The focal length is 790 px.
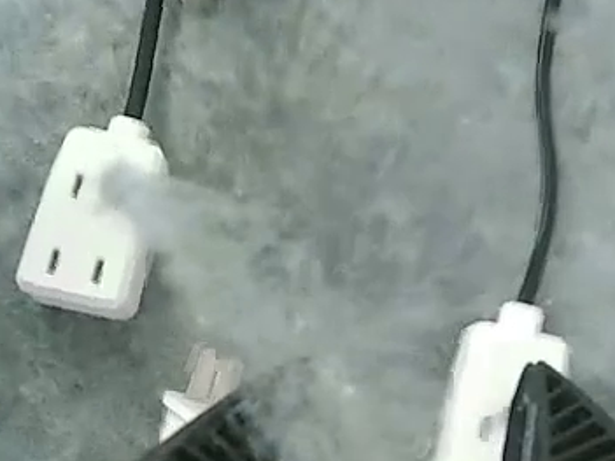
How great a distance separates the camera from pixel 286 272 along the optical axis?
9.53 inches

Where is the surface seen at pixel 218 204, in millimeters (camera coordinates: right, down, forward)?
(-27, -8, 248)

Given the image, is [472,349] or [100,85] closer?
[472,349]

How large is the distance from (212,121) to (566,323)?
0.128m

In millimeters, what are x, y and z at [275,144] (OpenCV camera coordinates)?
(-10, -27, 254)

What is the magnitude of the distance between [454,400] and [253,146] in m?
0.101

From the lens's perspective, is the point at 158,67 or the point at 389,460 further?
the point at 158,67

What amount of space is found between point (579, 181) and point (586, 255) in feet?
0.082

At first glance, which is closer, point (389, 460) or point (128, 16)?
point (389, 460)

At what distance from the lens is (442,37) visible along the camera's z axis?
0.267 metres

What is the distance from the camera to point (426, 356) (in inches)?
9.24

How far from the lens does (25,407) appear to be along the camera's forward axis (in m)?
0.229

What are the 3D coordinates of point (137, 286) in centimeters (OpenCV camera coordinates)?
(-4.7, 1.6, 22.4)

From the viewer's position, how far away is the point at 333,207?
0.815 ft

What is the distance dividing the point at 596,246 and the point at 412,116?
0.073 metres

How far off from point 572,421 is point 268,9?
0.634ft

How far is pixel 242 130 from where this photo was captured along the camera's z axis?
0.255 m

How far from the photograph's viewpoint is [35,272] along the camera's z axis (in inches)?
8.66

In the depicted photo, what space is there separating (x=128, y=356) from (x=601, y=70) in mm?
180

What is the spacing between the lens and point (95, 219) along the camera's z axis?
0.225 meters

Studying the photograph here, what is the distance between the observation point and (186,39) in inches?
10.40
